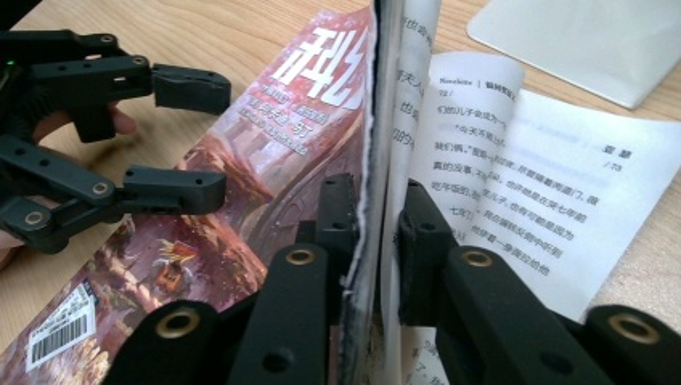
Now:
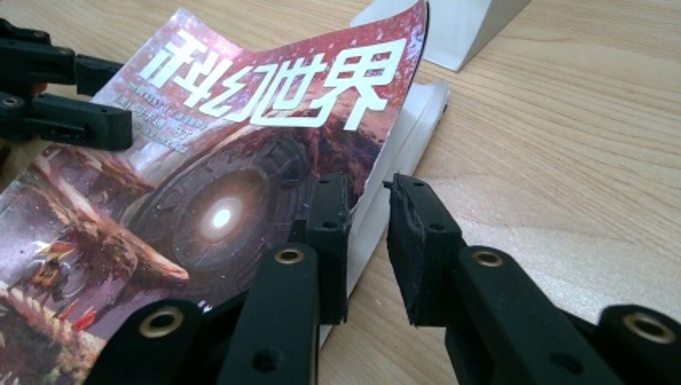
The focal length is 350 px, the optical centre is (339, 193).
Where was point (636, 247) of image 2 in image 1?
out of view
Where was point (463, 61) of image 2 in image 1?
[644, 97]
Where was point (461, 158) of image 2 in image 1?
[646, 247]
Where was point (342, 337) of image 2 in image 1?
out of view
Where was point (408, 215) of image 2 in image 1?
on the gripper
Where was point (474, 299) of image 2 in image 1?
on the gripper
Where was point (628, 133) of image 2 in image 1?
out of view
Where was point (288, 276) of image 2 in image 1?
on the gripper
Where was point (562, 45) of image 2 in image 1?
out of view
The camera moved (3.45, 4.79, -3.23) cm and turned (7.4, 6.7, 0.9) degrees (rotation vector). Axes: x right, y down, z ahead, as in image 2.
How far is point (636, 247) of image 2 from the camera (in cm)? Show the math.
Same point in image 1: out of view, so can't triangulate
Depth by eye ≈ 12.3 cm
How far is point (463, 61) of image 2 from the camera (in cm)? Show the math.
Same point in image 1: (644, 97)
Lens distortion: small
Corrected for the turn = (644, 97) rotated by (-7.4, -6.7, -0.9) degrees = (571, 146)
Disparity in x = 571 − 463 = 108 px
Pixels from centre = 571 − 339 = 232 px
Depth = (focal length × move right − pixels from centre × move ahead) / disparity = (350 × 3.45 − 232 × (-3.23)) / 108 = (1207.5 − (-749.36)) / 108 = 1956.86 / 108 = 18.1 cm
